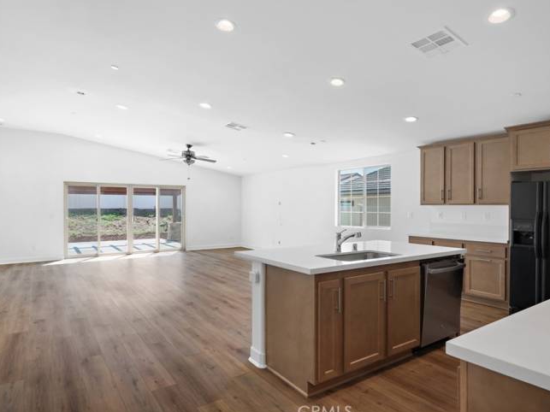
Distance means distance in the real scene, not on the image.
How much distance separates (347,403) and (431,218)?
4176 mm

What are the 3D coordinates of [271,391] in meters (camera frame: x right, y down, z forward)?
(-0.02, 1.32, 2.42)

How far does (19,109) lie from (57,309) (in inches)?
159

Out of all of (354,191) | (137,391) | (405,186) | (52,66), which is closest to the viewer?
(137,391)

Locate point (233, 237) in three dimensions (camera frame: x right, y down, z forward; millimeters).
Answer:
(-1346, 1010, 11061)

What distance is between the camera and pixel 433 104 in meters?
3.80

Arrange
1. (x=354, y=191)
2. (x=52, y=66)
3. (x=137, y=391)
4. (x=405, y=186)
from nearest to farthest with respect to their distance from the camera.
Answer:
(x=137, y=391) < (x=52, y=66) < (x=405, y=186) < (x=354, y=191)

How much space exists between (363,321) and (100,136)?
779 cm

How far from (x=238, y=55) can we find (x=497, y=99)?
266cm

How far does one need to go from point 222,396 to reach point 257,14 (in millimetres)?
2752

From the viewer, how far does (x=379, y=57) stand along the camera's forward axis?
290cm

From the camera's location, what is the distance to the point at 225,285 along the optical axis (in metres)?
5.68

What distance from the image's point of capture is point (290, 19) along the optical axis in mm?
2525

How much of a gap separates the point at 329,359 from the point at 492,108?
3233 millimetres

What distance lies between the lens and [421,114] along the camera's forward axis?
13.6 feet

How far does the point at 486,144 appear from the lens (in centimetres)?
463

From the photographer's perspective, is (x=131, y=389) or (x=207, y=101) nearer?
(x=131, y=389)

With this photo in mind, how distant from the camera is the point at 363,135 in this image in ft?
17.4

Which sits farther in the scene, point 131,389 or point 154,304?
point 154,304

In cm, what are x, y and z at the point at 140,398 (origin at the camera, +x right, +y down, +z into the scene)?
(-92, 132, 236)

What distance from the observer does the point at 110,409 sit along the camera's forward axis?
2245 mm

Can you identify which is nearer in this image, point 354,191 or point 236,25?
point 236,25

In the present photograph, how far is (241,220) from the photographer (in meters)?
11.2
